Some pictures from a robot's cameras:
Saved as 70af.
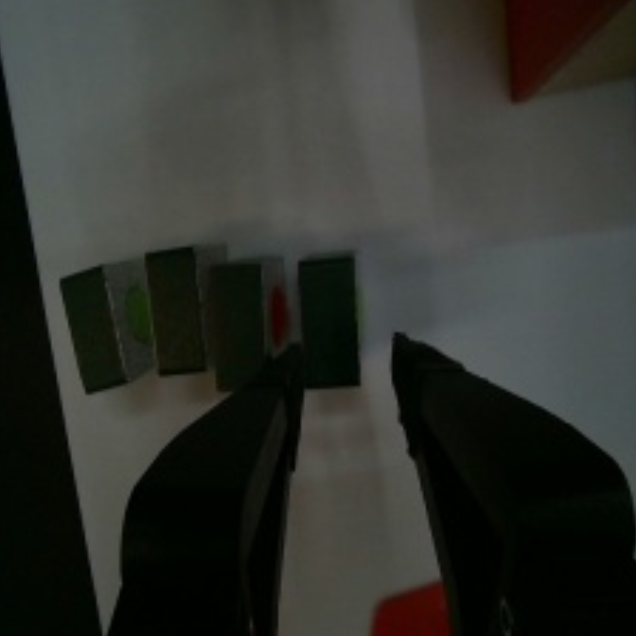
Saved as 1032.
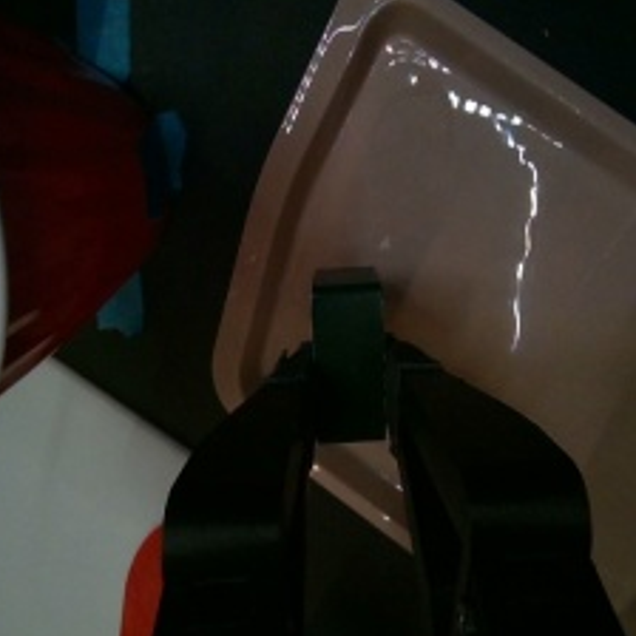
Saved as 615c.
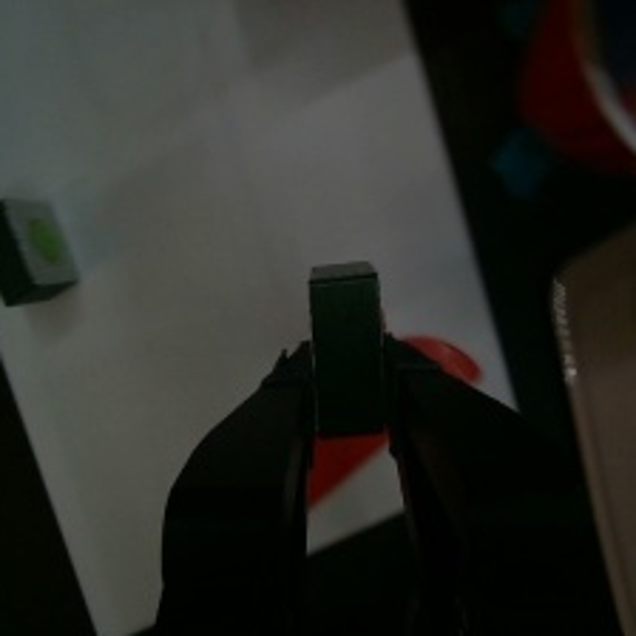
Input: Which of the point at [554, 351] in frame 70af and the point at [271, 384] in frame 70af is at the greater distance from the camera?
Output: The point at [554, 351] in frame 70af.
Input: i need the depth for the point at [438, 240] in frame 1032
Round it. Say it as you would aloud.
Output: Sixteen centimetres.
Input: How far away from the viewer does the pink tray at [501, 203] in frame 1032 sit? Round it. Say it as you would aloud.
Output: Fifteen centimetres.
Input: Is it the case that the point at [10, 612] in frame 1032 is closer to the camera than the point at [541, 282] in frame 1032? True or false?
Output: False.
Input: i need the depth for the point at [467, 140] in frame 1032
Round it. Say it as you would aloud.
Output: Fifteen centimetres.
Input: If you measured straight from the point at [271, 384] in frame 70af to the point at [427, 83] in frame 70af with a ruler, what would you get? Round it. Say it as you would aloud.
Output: Twelve centimetres.
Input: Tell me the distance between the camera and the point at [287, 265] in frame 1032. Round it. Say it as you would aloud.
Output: Seventeen centimetres.
